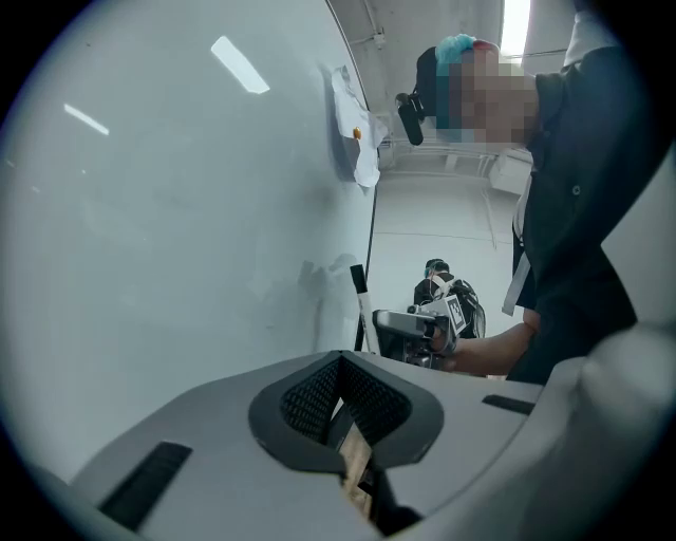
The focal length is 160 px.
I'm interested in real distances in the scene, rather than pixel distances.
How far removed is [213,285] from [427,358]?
29.7 cm

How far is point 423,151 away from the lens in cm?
166.5

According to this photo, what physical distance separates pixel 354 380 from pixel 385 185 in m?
2.58

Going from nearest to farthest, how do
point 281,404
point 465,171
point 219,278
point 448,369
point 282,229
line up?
point 281,404
point 219,278
point 282,229
point 448,369
point 465,171

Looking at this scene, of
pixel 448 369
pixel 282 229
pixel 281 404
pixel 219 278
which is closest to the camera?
pixel 281 404

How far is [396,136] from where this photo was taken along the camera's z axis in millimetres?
1532

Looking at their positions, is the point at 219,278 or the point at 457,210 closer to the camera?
the point at 219,278

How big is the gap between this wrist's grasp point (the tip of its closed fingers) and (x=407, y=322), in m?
0.13

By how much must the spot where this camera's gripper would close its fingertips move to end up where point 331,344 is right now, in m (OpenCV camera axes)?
(-0.023, 0.083, 0.165)

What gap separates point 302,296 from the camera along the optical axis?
182mm

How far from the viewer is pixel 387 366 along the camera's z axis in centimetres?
8.1

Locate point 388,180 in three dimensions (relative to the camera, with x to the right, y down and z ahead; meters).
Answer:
(0.741, -1.372, 2.179)

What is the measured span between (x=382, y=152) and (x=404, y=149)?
0.28 meters

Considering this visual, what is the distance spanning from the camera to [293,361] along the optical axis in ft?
0.28

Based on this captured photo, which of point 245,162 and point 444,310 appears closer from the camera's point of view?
point 245,162

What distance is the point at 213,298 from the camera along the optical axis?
0.09 meters

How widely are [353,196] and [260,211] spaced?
0.808 feet

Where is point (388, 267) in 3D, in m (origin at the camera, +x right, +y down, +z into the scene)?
(0.593, -0.030, 1.886)

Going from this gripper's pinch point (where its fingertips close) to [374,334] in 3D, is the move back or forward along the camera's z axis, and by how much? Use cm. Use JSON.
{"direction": "forward", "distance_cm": 9.1}

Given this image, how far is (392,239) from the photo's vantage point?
195.8 cm

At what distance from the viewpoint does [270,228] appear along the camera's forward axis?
128 millimetres

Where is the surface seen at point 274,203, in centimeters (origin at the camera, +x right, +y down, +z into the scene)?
(-5.7, -5.9, 12.8)

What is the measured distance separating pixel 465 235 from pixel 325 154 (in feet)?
7.19

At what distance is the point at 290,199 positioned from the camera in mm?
147

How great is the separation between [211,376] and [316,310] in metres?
0.15

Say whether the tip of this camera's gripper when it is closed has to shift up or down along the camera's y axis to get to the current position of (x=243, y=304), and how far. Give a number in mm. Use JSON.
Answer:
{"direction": "up", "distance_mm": 27}

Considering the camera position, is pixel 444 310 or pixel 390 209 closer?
pixel 444 310
